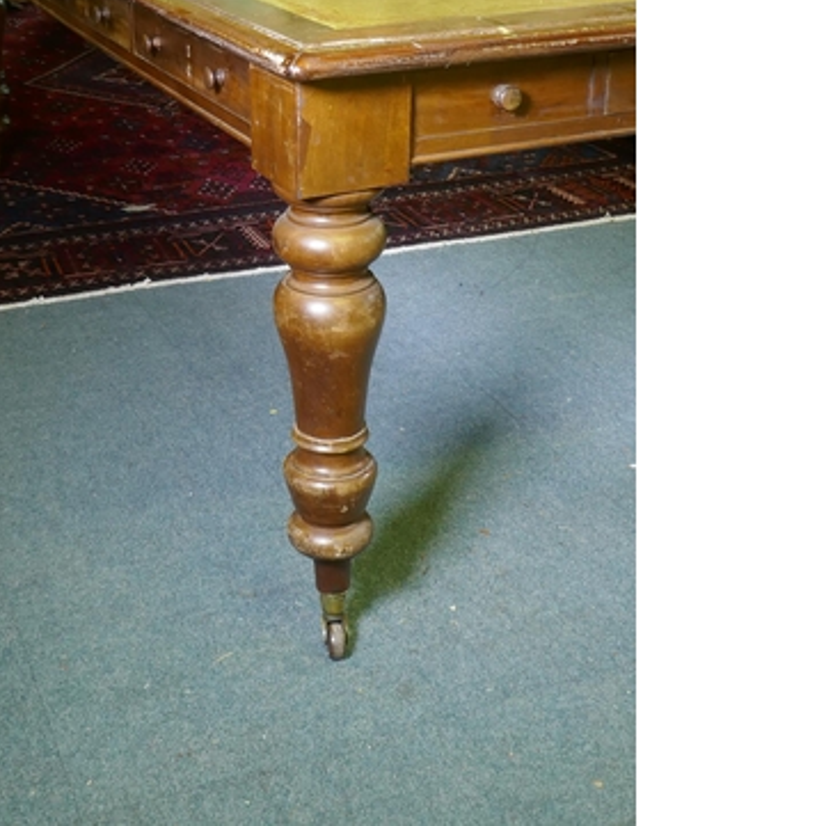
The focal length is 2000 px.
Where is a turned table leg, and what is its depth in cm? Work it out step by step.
Location: (332, 385)
Endpoints: (328, 197), (332, 655)
Span in pixels = √((332 − 328)² + (655 − 197)²) = 458 px
Real span ≈ 62.2 cm
Distance from the camera = focal length × real span ÷ span in pixels = 2000 × 62.2 ÷ 458 = 271.6 cm
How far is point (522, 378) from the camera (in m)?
3.397
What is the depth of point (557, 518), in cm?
305.9
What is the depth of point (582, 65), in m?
2.705
